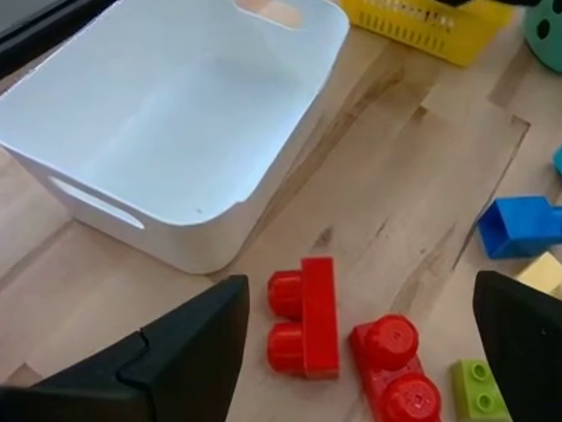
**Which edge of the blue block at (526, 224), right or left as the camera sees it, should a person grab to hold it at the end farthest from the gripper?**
Right

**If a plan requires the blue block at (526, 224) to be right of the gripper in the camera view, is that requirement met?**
Yes

